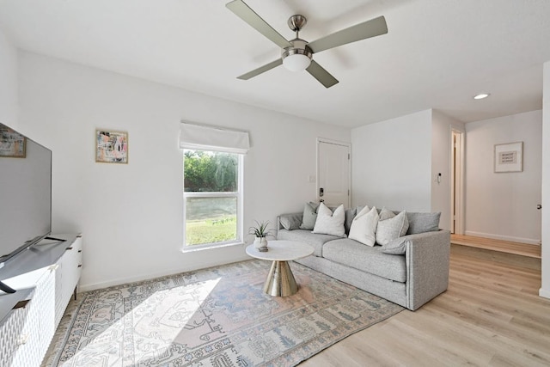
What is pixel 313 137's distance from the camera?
4488 mm

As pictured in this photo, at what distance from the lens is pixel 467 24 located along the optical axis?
1823mm

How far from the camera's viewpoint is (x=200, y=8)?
1.69 metres

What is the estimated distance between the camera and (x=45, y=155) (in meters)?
1.86

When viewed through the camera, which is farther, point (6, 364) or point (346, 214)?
point (346, 214)

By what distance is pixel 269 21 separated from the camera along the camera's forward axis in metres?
1.81

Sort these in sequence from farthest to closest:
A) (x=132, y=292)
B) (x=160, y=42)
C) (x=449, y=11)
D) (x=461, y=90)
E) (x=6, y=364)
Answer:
1. (x=461, y=90)
2. (x=132, y=292)
3. (x=160, y=42)
4. (x=449, y=11)
5. (x=6, y=364)

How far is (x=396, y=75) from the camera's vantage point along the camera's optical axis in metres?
2.67

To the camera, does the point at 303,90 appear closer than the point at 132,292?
No

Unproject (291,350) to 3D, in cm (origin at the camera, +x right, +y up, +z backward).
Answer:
(12, -115, -166)

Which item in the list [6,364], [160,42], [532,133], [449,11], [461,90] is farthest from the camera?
[532,133]

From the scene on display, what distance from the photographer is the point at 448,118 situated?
14.0 feet

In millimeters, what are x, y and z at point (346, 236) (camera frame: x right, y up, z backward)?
(988, -734, -3322)

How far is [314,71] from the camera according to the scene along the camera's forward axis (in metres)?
2.08

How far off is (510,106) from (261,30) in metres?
4.34

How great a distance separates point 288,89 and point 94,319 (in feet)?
10.1

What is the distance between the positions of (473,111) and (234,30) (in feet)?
13.6

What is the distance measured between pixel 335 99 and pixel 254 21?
2.23m

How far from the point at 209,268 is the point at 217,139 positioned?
175cm

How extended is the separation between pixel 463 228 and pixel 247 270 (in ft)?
14.7

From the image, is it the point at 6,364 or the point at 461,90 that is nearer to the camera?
the point at 6,364

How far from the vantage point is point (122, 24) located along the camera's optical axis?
6.12 ft

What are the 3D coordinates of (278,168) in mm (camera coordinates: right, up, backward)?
(50, 257, -4000)
